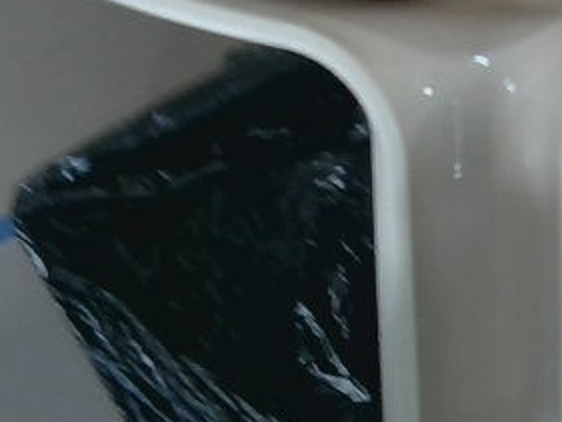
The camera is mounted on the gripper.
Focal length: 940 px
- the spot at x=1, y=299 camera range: 41.9 centimetres.
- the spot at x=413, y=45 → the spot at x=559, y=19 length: 2.3 centimetres.
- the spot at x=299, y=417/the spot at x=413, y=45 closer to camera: The spot at x=413, y=45.
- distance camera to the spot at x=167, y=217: 32.1 centimetres.
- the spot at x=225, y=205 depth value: 32.0 centimetres.
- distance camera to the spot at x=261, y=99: 31.3 centimetres.
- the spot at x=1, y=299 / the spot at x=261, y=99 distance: 17.2 centimetres.
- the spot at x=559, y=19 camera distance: 14.0 centimetres.
